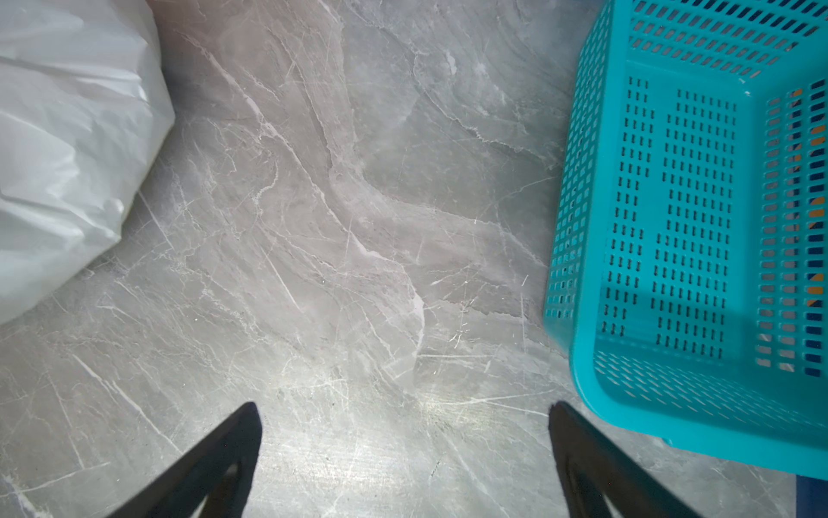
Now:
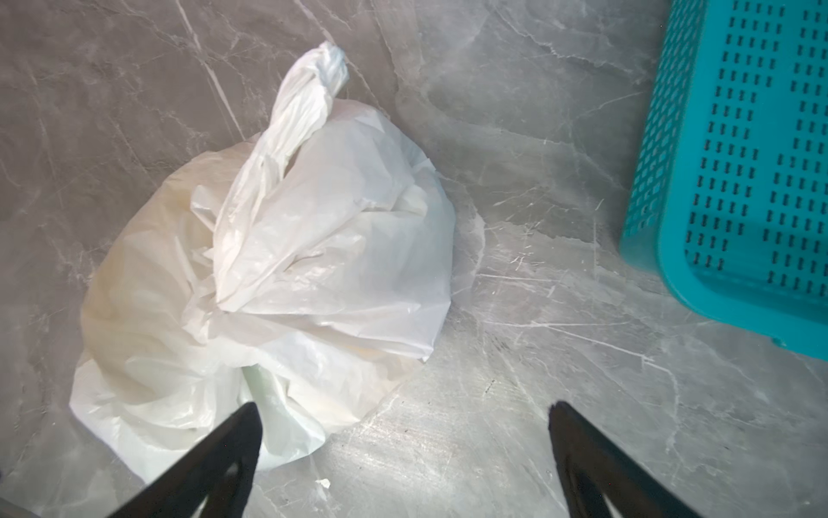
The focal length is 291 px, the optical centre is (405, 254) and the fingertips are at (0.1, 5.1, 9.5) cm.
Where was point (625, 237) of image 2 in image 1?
[546, 312]
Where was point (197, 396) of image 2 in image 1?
out of view
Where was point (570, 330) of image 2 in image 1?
[505, 403]
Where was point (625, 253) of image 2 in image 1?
[547, 326]
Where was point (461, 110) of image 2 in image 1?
[396, 189]
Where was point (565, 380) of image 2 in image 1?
[504, 453]
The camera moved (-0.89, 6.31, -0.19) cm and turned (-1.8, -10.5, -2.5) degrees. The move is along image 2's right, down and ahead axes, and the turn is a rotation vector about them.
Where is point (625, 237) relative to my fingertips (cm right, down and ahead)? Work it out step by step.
In image 1: (546, 312)
Lens distortion: small
Without the rotation = (546, 312) rotated by (1.8, 10.5, 2.5) degrees = (615, 317)
Shift in y = 317 - 237 = 80 px
Pixels from centre = 317 - 254 = 63 px
Depth = (focal length · move down - pixels from centre · move ahead) / shift = (291 · 6.31 - 63 · (-0.19)) / 80 = (1836.21 - (-11.97)) / 80 = 1848.18 / 80 = 23.1 cm
Right of the camera ≈ 17.5 cm
Down from the camera ≈ -1.2 cm
From the fingertips = (right, down, depth) - fingertips = (17.5, -1.2, 23.1) - (0.1, 5.1, 9.5) = (17.4, -6.3, 13.6) cm
Is that point where the fingertips would close? no
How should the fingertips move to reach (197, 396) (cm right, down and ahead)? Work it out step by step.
In image 1: out of view, so can't triangulate
Depth by eye ≈ 17.7 cm
Right of the camera ≈ -12.7 cm
Down from the camera ≈ 8.1 cm
From the fingertips = (right, down, depth) - fingertips = (-12.7, 8.1, 17.7) - (0.1, 5.1, 9.5) = (-12.8, 3.0, 8.2) cm
Is that point where the fingertips would close? no
